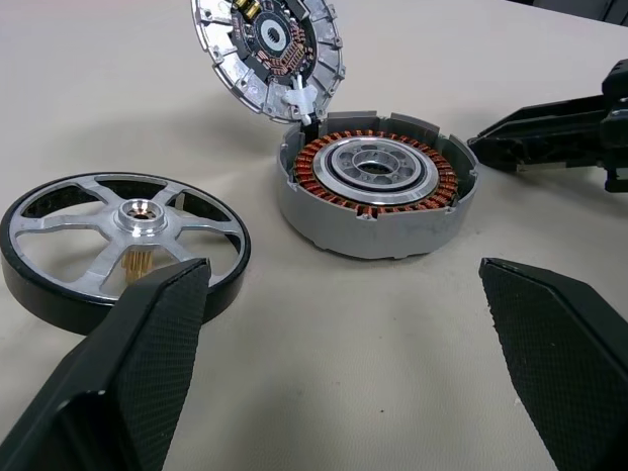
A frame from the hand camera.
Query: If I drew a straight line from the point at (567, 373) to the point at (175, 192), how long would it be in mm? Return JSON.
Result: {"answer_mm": 153}
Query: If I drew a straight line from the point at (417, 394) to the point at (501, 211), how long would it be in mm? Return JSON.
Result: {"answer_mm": 121}
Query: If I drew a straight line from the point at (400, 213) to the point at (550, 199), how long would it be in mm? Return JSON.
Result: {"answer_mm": 115}
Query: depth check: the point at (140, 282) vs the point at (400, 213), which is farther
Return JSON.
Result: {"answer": "point at (400, 213)"}
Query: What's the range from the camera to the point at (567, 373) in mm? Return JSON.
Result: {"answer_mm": 69}
